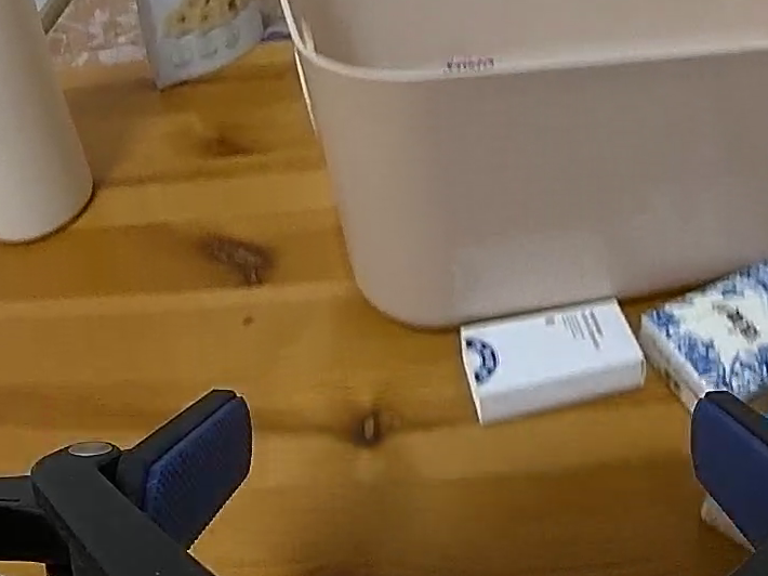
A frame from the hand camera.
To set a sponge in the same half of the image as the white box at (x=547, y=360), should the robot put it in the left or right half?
right

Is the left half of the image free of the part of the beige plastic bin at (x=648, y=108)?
yes

